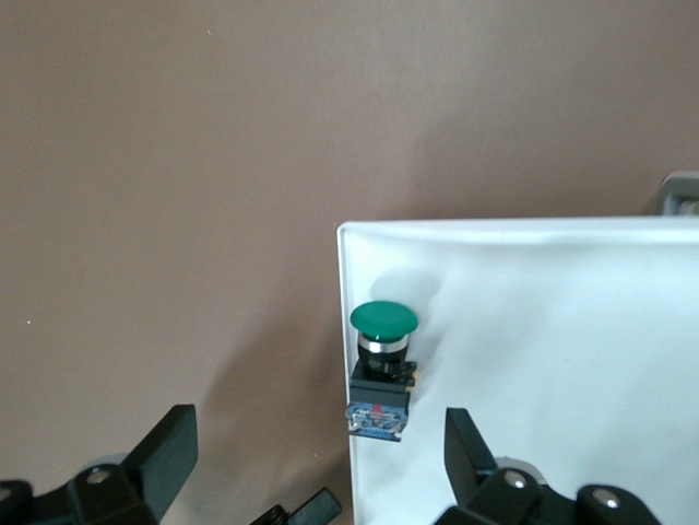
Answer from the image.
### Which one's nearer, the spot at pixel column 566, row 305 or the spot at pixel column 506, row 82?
spot at pixel column 566, row 305

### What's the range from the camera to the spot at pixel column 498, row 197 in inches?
11.9

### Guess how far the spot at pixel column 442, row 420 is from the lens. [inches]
10.8

